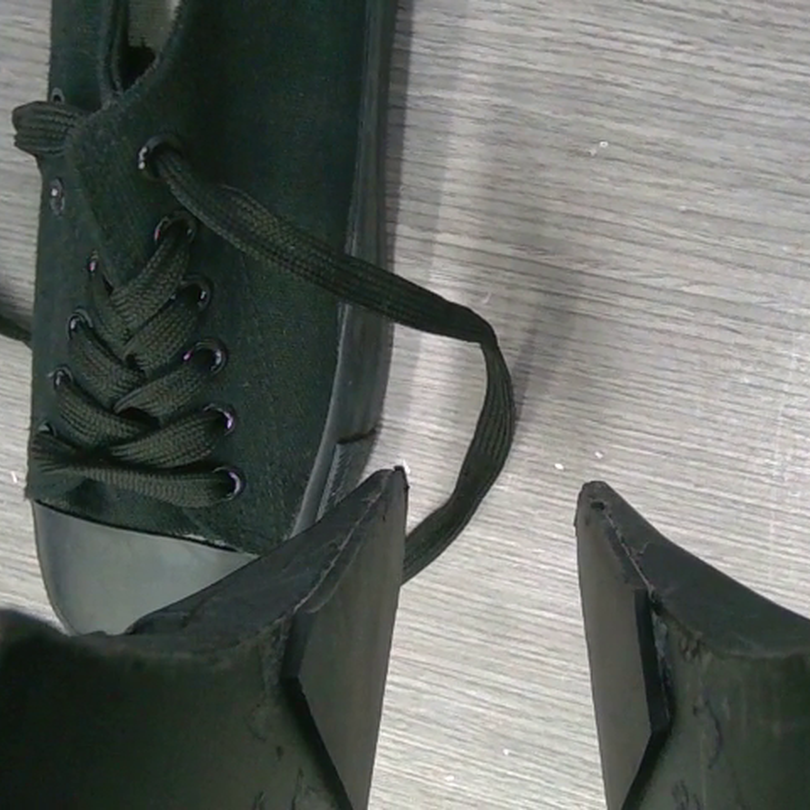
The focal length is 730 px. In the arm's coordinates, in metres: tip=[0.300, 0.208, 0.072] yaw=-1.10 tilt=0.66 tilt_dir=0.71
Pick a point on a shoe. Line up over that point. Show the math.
Shoe: pixel (221, 302)
Where the gripper would land: (529, 418)
Gap right in the picture ≈ -0.062 m
Gap up in the picture ≈ 0.036 m
Picture right, in the arm's axes = (cos(yaw), sin(yaw)) = (cos(-1.10), sin(-1.10)) = (0.454, -0.891)
Picture up, in the arm's axes = (-sin(yaw), cos(yaw)) = (0.891, 0.454)
Move = gap right × picture right + gap up × picture up = -0.062 × (0.454, -0.891) + 0.036 × (0.891, 0.454) = (0.004, 0.072) m
New position = tip + move = (0.300, 0.208) + (0.004, 0.072) = (0.304, 0.280) m
Distance to move = √(0.004² + 0.072²) = 0.072 m
Lined up already (within 0.02 m)? 0.072 ≥ 0.02, so no
